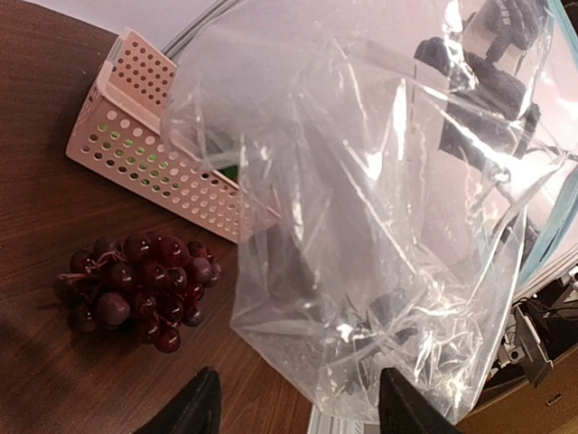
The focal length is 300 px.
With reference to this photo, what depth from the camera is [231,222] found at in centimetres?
38.4

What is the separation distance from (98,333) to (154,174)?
0.168 meters

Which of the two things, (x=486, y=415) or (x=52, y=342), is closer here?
(x=52, y=342)

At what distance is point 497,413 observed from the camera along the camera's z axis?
195.6cm

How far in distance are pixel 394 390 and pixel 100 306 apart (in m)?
0.160

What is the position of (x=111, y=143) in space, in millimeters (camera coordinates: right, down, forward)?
(-168, -75, 235)

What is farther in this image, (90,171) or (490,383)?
(490,383)

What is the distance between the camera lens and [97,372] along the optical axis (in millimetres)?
160

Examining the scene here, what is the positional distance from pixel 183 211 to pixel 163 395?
0.208 meters

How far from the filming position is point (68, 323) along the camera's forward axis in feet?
0.526

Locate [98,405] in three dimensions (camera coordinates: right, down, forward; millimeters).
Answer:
(-129, 116, 145)

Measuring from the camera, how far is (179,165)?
284mm

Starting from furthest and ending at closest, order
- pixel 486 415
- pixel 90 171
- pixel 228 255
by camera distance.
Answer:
pixel 486 415
pixel 228 255
pixel 90 171

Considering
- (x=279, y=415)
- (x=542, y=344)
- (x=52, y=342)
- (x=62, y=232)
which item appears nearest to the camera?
(x=52, y=342)

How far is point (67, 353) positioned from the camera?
0.148 metres

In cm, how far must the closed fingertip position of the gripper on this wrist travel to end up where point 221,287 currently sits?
26.8

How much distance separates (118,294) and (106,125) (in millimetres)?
154

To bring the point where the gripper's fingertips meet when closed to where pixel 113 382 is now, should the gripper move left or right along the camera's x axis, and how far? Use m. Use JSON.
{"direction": "left", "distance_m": 0.129}

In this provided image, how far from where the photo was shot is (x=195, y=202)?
0.335m

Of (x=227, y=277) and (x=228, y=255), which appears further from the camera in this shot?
(x=228, y=255)

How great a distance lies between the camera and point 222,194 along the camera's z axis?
33.8 centimetres

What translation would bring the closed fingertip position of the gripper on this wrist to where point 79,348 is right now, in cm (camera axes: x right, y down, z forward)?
(-14.8, 3.0, 6.5)

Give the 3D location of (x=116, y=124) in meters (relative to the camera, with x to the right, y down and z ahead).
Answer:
(-0.155, -0.088, 0.221)

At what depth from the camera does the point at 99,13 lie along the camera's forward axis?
388 millimetres

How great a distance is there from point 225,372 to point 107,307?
0.157 m

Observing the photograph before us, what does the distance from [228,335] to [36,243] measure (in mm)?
211

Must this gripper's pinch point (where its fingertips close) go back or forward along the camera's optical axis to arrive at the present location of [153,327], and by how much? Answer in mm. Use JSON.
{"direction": "forward", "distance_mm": 82}
